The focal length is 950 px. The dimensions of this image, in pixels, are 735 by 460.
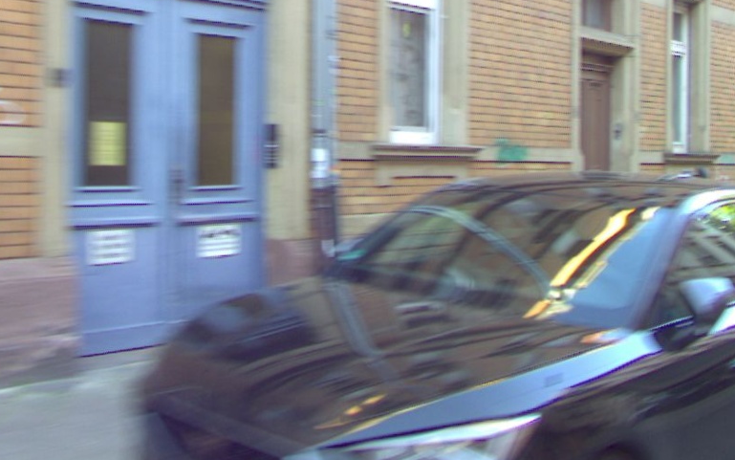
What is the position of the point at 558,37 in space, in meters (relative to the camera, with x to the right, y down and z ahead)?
(2.05, -2.04, 10.82)

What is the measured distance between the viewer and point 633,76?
12348 millimetres

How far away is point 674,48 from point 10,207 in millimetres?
9815

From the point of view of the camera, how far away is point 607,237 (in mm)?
6021

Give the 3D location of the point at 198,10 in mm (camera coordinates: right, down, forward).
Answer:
(-1294, -1617, 7096)

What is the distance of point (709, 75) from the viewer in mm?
14069

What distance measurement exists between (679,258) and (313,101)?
4381 millimetres

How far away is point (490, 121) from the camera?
32.4 feet

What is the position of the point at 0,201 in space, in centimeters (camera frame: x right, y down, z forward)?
(-227, -16, 561)

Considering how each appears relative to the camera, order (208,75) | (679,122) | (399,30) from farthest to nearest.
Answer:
(679,122)
(399,30)
(208,75)

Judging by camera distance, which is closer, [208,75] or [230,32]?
[230,32]

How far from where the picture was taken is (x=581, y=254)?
5.84 m

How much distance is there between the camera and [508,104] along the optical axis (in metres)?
10.1

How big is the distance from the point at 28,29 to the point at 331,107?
2775mm

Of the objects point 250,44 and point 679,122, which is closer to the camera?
point 250,44

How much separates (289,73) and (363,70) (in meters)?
0.88

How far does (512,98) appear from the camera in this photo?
1016 cm

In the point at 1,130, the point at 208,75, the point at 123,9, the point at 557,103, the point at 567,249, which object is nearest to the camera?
the point at 567,249

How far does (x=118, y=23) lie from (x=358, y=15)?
7.86ft

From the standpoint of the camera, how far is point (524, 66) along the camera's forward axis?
10304 mm

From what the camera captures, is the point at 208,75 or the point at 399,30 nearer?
the point at 208,75

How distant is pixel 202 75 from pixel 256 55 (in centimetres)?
94

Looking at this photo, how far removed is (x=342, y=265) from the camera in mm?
4436
